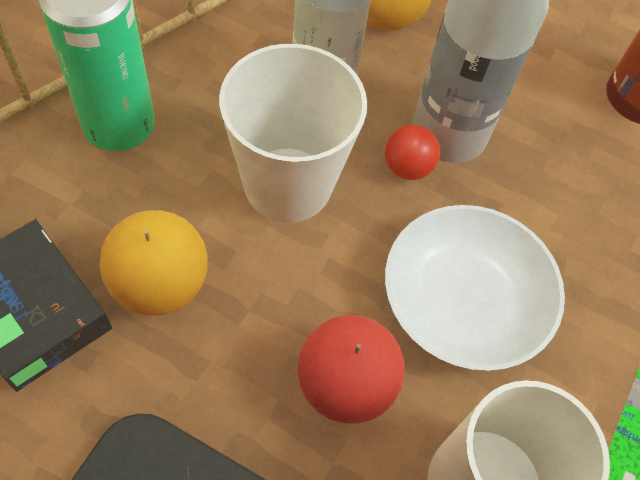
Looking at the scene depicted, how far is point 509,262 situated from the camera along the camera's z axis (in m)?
0.53

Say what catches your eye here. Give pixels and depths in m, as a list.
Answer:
- box (41, 307): 0.466 m
- can (103, 69): 0.474 m

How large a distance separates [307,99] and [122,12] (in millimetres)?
136

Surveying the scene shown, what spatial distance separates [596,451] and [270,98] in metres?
0.30

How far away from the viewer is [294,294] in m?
0.51

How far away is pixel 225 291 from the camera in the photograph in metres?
0.51

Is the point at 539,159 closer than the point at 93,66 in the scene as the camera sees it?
No

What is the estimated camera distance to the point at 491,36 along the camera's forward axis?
1.495ft

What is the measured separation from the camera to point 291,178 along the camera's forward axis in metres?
0.47

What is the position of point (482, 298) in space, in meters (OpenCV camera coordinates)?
(0.111, 0.040, 0.517)

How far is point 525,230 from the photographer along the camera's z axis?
0.52m

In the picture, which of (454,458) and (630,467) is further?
(630,467)

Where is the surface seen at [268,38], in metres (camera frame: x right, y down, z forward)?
(-0.042, -0.164, 0.618)

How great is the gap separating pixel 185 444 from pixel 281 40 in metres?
0.33

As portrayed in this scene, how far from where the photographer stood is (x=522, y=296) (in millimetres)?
517

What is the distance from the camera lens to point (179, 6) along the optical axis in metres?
0.63

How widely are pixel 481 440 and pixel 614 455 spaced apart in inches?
40.16

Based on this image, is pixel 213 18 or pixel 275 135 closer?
pixel 275 135
